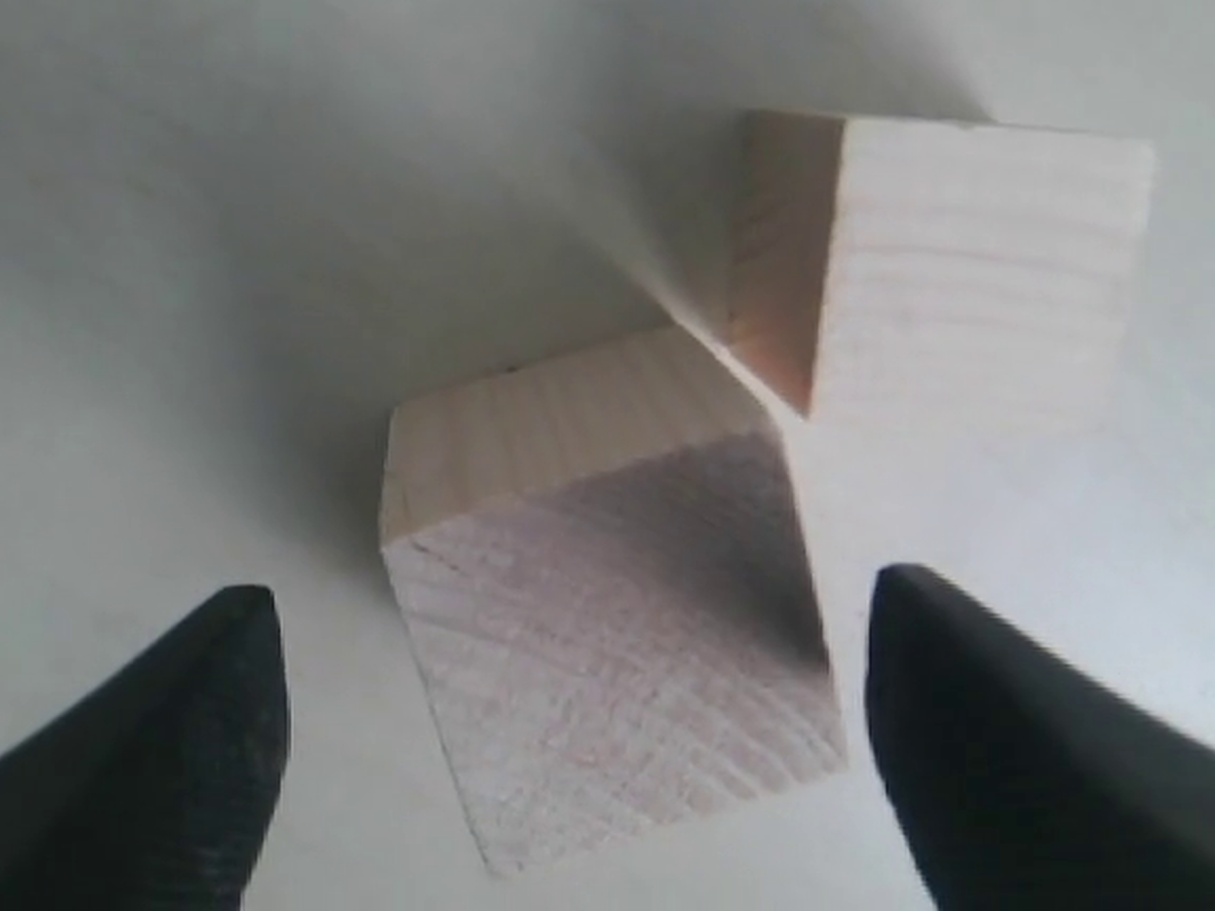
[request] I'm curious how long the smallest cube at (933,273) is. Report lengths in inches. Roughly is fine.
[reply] ~2 in.
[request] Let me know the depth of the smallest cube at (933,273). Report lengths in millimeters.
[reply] ~125 mm.
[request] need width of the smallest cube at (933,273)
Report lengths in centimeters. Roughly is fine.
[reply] ~4 cm.
